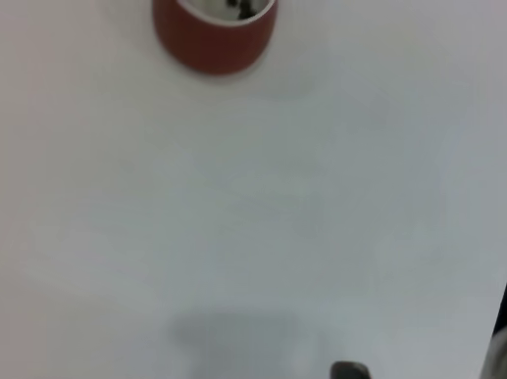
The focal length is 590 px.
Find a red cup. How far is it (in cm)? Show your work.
Location: (214, 39)
Edges: (158, 37), (270, 37)
Apparent span = 270 - 158 = 112 px
Physical span: about 8.7 cm
Distance from the camera = focal length * physical span / apparent span = 590 * 8.7 / 112 = 45.8 cm
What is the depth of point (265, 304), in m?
0.47
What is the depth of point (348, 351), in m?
0.48
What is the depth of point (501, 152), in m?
0.53
